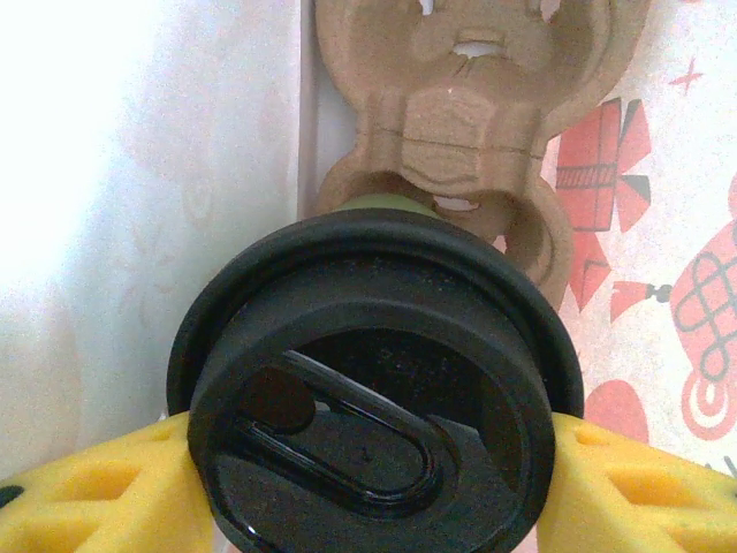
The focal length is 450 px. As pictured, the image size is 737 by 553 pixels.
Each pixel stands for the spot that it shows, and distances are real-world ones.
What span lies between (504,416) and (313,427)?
34 mm

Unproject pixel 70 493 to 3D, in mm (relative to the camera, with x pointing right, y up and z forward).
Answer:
(-45, -33, 67)

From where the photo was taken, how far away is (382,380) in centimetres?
7.7

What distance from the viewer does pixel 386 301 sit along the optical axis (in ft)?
0.225

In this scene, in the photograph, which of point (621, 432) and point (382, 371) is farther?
point (621, 432)

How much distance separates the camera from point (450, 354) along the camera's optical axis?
7.4 cm

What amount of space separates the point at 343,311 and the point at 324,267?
1.4 centimetres

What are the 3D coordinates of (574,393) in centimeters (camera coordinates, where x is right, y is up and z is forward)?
(4.2, -2.4, 9.0)

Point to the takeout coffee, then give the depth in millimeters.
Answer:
[374, 379], 77 millimeters

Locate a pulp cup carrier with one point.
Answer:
[472, 128]

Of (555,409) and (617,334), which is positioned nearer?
(555,409)

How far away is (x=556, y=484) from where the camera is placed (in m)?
0.078

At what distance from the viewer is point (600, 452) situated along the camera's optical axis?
74 millimetres

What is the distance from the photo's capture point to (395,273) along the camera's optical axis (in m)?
0.077

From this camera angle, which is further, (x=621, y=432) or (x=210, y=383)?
(x=621, y=432)

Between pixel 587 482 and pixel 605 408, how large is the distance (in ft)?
0.283

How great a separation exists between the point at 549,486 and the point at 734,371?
0.058 metres

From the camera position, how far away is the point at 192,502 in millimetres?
77

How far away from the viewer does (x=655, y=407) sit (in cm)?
12.3
